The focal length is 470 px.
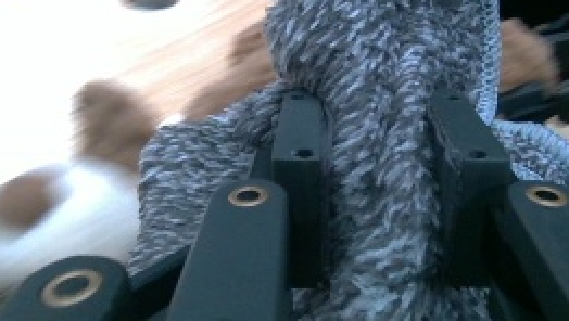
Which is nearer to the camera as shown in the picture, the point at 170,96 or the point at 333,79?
the point at 333,79

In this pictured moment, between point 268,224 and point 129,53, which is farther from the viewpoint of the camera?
point 129,53

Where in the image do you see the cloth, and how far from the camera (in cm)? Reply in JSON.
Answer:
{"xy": [392, 90], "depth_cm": 9.7}

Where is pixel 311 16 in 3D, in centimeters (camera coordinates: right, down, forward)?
(0.6, -3.2, 10.2)

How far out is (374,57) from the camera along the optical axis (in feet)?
0.32

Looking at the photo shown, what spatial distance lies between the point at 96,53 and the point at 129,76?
0.04 meters

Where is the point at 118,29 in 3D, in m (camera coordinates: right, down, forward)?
(-0.136, -0.110, 0.404)

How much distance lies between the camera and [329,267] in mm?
90

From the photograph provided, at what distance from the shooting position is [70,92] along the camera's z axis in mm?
346

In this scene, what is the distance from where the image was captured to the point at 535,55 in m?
0.22

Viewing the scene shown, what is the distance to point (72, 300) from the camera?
6.2cm

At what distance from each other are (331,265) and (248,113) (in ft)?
0.16

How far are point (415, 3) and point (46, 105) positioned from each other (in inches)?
11.78

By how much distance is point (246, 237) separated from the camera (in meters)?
0.07

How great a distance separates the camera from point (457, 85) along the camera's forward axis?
106mm

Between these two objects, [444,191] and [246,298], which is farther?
[444,191]

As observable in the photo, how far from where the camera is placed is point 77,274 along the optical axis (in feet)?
0.21

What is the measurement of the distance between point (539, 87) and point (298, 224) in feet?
0.58
